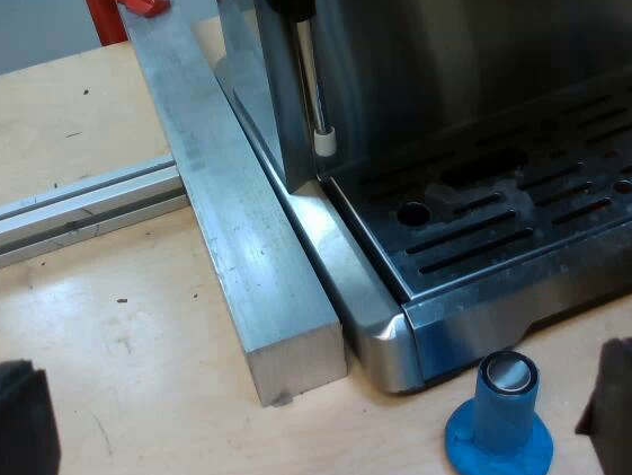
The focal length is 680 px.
1. Need depth of the aluminium bar @ (224, 198) from the camera.
A) 423 millimetres
B) 301 millimetres
A
2. I'd like the distance from the camera to the metal rail @ (51, 212).
A) 236 millimetres
B) 333 millimetres
C) 469 millimetres
D) 167 millimetres
C
3. Give the depth of the blue tamper @ (501, 420) relative to the camera.
A) 574 millimetres
B) 1106 millimetres
C) 298 millimetres
C
4. Estimate the distance that separates the espresso machine @ (466, 82) and the blue tamper @ (501, 420).
A) 134 millimetres
B) 87 millimetres
C) 324 millimetres
D) 209 millimetres
D
5. camera to the espresso machine @ (466, 82) distance pls
A) 415 millimetres
B) 112 millimetres
C) 216 millimetres
A
